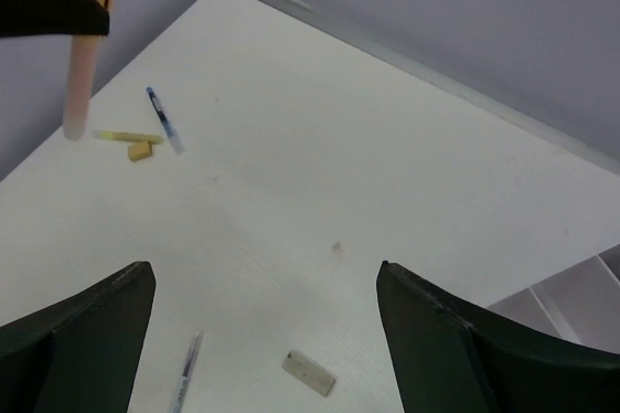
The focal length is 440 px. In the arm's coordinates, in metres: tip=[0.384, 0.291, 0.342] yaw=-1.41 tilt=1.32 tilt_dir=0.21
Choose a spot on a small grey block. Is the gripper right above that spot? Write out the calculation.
Small grey block: at (309, 372)
Where the gripper would land: (334, 374)
Gap right in the picture ≈ -0.025 m
Gap up in the picture ≈ 0.002 m
Picture right, in the arm's axes = (cos(yaw), sin(yaw)) = (cos(-1.41), sin(-1.41)) = (0.160, -0.987)
Picture up, in the arm's axes = (-sin(yaw), cos(yaw)) = (0.987, 0.160)
Move = gap right × picture right + gap up × picture up = -0.025 × (0.160, -0.987) + 0.002 × (0.987, 0.160) = (-0.002, 0.025) m
Target = tip + move = (0.384, 0.291) + (-0.002, 0.025) = (0.382, 0.316) m
Length of the move = √((-0.002)² + 0.025²) = 0.025 m
Lined up (within 0.02 m)? 0.025 ≥ 0.02, so no
